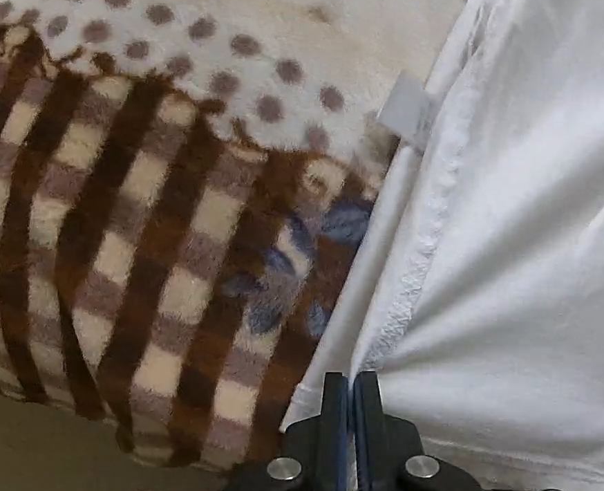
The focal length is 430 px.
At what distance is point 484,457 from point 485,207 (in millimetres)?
107

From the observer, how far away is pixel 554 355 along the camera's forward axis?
15.9 centimetres

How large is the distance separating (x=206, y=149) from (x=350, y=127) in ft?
0.178

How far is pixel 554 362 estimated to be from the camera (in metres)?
0.159

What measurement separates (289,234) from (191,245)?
0.035 m

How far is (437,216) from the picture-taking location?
0.476 feet

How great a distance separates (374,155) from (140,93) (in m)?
0.091

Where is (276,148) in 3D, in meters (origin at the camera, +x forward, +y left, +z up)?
(0.152, 0.010, 0.035)

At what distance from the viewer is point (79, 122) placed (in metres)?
0.133

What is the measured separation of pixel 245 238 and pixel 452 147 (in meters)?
0.084

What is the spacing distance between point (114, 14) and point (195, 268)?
0.105 m

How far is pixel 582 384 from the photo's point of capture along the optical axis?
16.2cm

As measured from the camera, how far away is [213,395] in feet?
0.477

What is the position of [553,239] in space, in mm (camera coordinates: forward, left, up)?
(161, -109, 3)

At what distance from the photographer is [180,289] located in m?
0.144

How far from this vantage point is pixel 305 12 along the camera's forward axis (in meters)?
0.155

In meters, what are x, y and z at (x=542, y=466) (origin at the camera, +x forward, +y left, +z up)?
(0.158, -0.113, -0.106)

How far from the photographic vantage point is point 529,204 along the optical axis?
15.4cm
